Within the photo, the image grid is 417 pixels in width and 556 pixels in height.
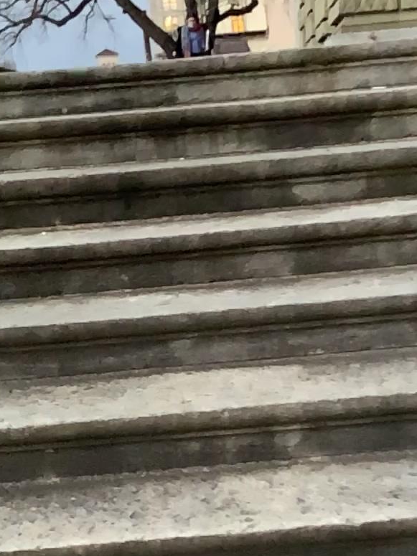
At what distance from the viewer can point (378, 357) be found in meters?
2.44

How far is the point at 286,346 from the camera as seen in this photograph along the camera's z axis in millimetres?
2555

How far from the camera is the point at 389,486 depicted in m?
2.12

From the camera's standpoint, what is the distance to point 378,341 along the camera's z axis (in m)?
2.52

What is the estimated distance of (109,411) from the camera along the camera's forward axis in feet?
7.91

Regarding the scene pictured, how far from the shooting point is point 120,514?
213cm

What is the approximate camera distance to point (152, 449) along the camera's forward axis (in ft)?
7.83

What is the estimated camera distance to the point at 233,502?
83.8 inches
